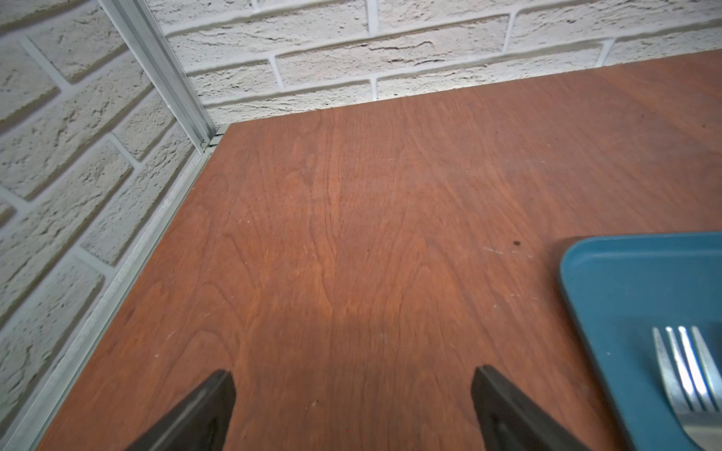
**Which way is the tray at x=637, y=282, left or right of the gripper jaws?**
From what I can see, right.

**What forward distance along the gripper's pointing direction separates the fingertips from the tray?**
Something like 6.3 centimeters.

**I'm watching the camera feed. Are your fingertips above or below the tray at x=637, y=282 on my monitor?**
The fingertips appear below the tray at x=637, y=282 in the shot.

